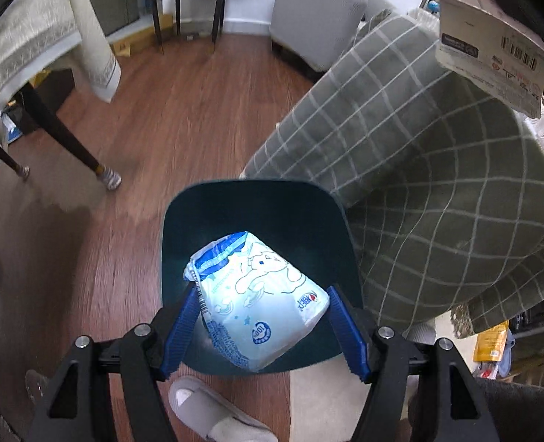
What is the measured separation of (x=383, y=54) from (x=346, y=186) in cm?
16.4

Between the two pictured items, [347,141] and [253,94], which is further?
[253,94]

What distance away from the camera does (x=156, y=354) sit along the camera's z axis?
2.34 inches

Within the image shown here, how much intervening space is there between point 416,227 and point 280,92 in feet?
2.832

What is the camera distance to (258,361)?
9.1 cm

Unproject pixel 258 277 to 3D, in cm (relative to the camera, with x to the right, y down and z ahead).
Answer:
(-0.7, 2.9, 11.3)

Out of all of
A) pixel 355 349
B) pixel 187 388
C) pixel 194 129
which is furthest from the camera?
pixel 194 129

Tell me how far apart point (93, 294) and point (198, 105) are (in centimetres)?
71.8

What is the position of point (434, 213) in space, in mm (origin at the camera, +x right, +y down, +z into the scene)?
(155, -8, 173)

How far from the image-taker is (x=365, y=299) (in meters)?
0.243

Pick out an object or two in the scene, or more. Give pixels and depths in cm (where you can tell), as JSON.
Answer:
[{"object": "dark teal bin", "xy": [250, 194], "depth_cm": 30.4}, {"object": "checked cloth", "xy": [430, 169], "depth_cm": 19.1}, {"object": "dark leg", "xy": [70, 143]}]

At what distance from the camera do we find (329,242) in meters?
0.322

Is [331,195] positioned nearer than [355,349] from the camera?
No

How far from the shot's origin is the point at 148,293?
446mm

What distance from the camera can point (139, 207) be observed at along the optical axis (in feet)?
1.731

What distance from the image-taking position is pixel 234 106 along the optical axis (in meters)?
0.757

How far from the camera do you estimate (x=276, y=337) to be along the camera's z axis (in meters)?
0.094

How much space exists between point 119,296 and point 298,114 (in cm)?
53.2
